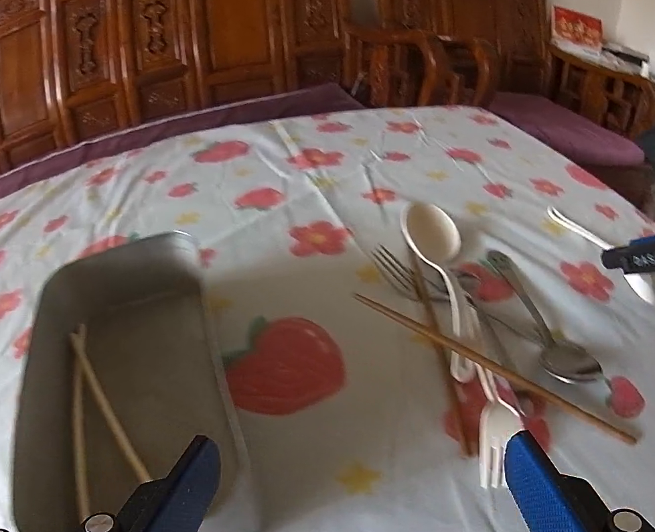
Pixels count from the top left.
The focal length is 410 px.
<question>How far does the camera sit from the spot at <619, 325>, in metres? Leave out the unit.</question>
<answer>0.269</answer>
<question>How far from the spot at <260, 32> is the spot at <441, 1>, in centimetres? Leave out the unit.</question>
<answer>61.4</answer>
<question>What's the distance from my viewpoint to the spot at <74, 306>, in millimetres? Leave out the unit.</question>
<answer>270</answer>
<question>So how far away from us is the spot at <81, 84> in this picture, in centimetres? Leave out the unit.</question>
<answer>100.2</answer>
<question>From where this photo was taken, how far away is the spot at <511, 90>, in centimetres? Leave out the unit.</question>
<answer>133.9</answer>
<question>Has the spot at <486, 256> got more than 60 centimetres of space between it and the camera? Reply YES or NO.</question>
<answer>NO</answer>
